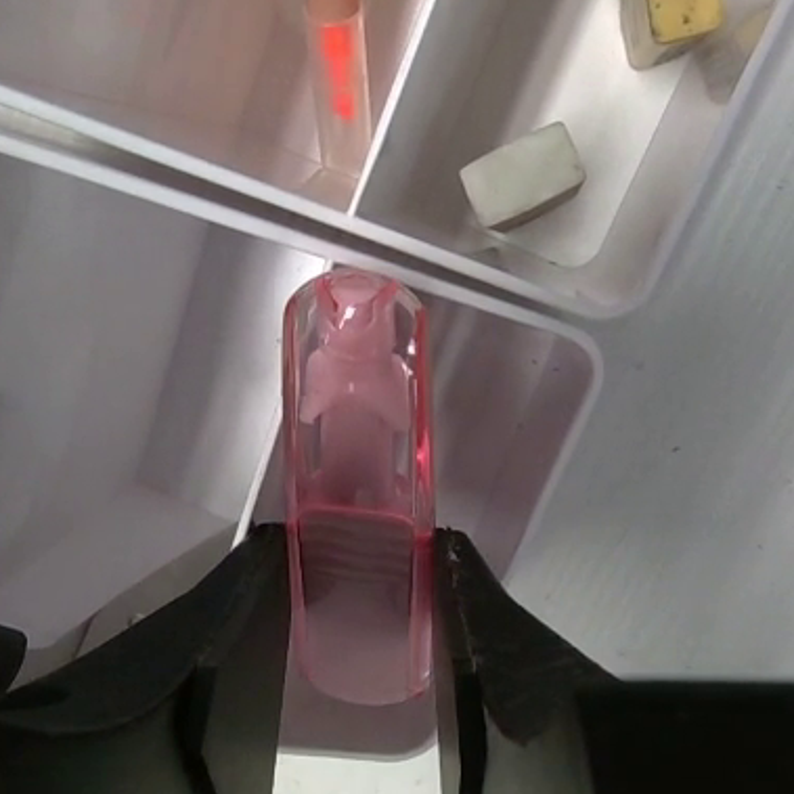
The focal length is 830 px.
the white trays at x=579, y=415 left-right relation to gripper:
right
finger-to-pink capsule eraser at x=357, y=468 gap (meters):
0.026
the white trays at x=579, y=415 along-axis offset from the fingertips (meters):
0.015
